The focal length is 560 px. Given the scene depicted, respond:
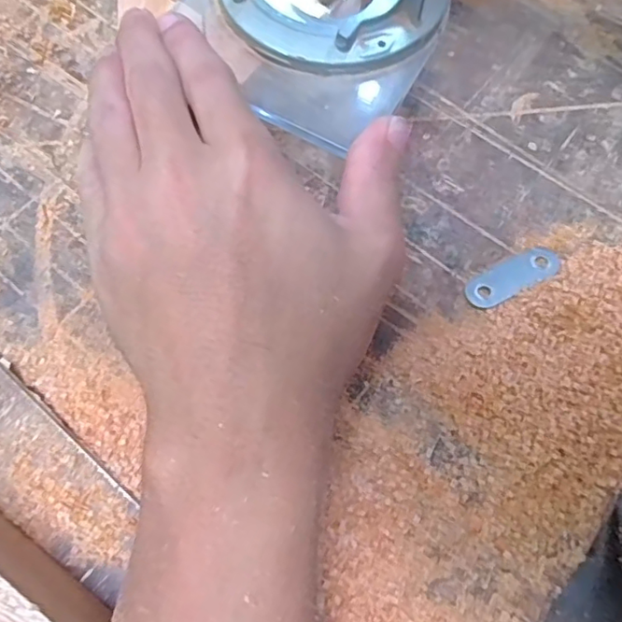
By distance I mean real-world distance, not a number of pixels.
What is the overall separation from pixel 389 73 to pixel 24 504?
0.689ft

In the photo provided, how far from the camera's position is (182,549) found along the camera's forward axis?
14.8 centimetres

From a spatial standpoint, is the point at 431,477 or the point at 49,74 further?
the point at 49,74

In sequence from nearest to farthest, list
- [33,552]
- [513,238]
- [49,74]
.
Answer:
[33,552] < [513,238] < [49,74]

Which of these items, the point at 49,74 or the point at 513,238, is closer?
the point at 513,238

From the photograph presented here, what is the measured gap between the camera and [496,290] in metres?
0.24

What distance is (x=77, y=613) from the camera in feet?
0.53

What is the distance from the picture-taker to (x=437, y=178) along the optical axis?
0.26 meters

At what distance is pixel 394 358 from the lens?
0.23m

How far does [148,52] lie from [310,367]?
12.7 centimetres

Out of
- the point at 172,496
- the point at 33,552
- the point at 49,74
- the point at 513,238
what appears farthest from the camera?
the point at 49,74

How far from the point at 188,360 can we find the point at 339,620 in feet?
0.35

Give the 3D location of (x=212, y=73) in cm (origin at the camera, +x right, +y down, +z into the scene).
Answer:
(-3.5, -8.4, 19.7)

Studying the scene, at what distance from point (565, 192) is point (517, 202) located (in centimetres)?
2.4

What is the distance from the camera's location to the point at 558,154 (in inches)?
10.58

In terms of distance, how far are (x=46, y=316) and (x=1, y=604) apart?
0.382 feet

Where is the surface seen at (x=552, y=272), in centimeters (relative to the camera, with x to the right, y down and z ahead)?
(10.5, -1.7, 24.3)

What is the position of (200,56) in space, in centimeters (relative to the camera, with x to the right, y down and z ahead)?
(-4.0, -9.2, 20.2)

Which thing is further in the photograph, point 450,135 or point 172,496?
point 450,135

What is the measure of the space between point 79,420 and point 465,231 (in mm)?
181

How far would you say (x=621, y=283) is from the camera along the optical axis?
9.31 inches

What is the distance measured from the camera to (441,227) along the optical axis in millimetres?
252

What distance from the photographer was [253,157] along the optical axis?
17.5 centimetres
